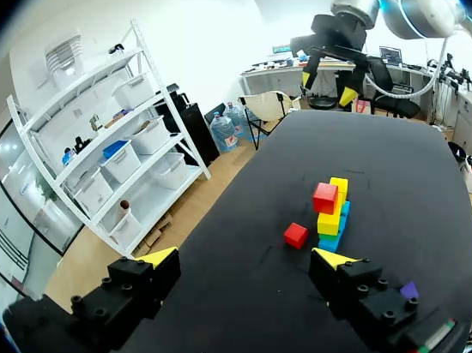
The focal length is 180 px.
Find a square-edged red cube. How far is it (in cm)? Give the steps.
Location: (295, 236)
Edge pixels: (285, 230), (305, 240)
Apparent size = √((305 − 285)² + (240 − 230)²) = 22 px
Actual size ≈ 3.8 cm
Distance = focal length × actual size ÷ apparent size = 180 × 3.8 ÷ 22 = 31.1 cm
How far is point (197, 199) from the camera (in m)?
1.623
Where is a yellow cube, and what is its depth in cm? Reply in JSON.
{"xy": [341, 181], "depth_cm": 26.6}
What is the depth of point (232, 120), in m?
2.045
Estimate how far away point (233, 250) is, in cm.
33.6
